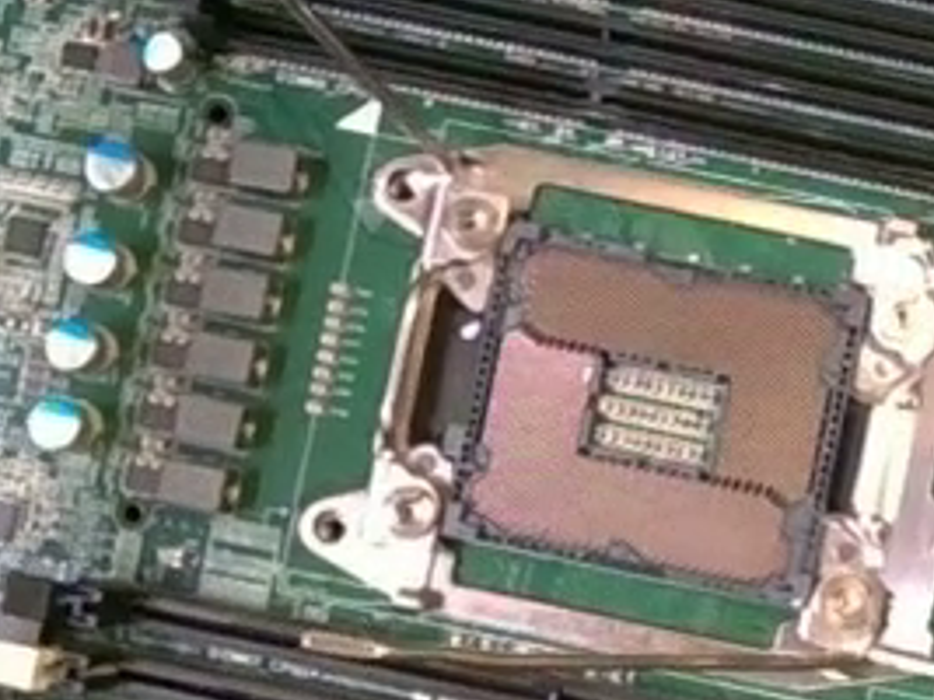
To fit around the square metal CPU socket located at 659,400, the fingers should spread 6 cm.
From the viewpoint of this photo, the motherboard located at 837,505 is 22 cm away.
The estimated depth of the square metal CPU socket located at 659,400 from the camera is 22 cm.
